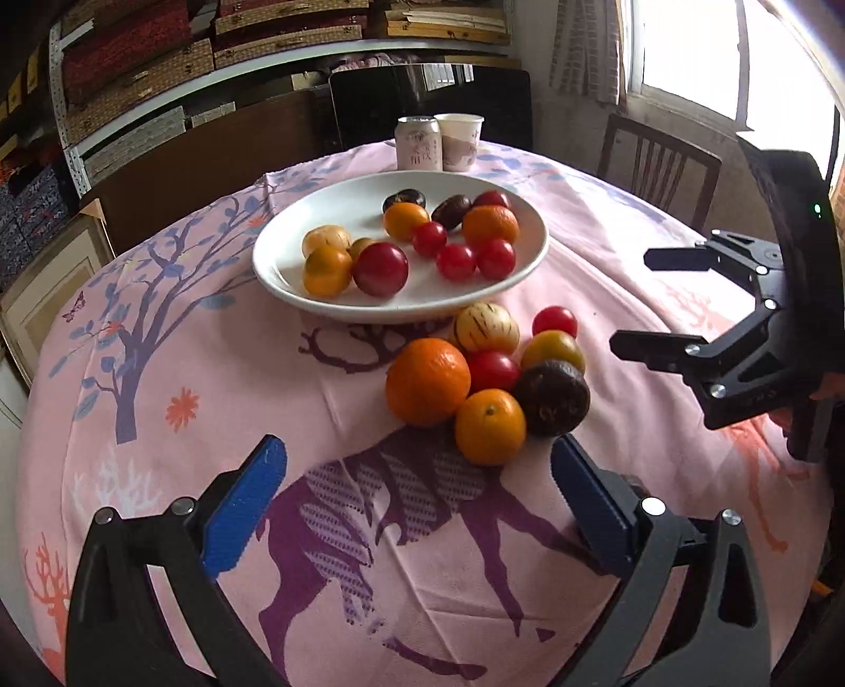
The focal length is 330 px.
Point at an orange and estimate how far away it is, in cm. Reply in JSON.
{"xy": [426, 384], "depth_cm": 15.3}
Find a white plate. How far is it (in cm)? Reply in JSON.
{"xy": [350, 203], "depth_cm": 33.5}
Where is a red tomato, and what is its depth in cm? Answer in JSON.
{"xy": [550, 318], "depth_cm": 19.3}
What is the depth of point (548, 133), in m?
1.275
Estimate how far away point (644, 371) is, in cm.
18.5
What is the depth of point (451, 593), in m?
0.114
